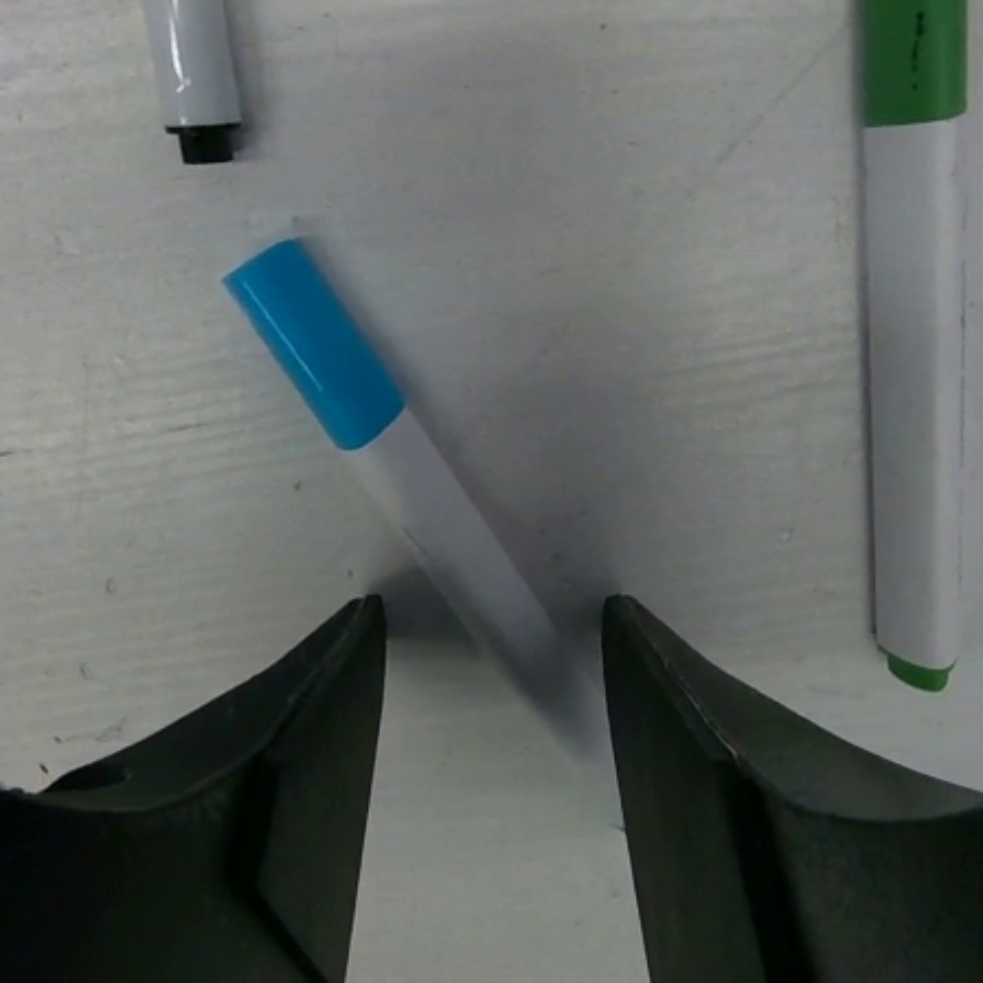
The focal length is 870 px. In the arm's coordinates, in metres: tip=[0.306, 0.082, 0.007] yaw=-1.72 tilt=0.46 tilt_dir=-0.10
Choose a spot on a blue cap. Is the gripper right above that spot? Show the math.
Blue cap: pixel (292, 308)
Where the gripper would land: (489, 573)
Gap right in the picture ≈ -0.028 m
Gap up in the picture ≈ 0.047 m
Picture right, in the arm's axes = (cos(yaw), sin(yaw)) = (cos(-1.72), sin(-1.72)) = (-0.149, -0.989)
Picture up, in the arm's axes = (-sin(yaw), cos(yaw)) = (0.989, -0.149)
Move = gap right * picture right + gap up * picture up = -0.028 * (-0.149, -0.989) + 0.047 * (0.989, -0.149) = (0.051, 0.021) m
Goal = tip + move = (0.306, 0.082) + (0.051, 0.021) = (0.357, 0.103) m
Distance to move = sqrt(0.051^2 + 0.021^2) = 0.055 m
Lined up (within 0.02 m)? 0.055 >= 0.02, so no
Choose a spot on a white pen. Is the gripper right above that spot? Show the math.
White pen: pixel (189, 71)
Where the gripper would land: (489, 573)
Gap right in the picture ≈ -0.039 m
Gap up in the picture ≈ 0.079 m
Picture right, in the arm's axes = (cos(yaw), sin(yaw)) = (cos(-1.72), sin(-1.72)) = (-0.149, -0.989)
Picture up, in the arm's axes = (-sin(yaw), cos(yaw)) = (0.989, -0.149)
Move = gap right * picture right + gap up * picture up = -0.039 * (-0.149, -0.989) + 0.079 * (0.989, -0.149) = (0.084, 0.027) m
Goal = tip + move = (0.306, 0.082) + (0.084, 0.027) = (0.390, 0.109) m
Distance to move = sqrt(0.084^2 + 0.027^2) = 0.088 m
Lined up (within 0.02 m)? 0.088 >= 0.02, so no
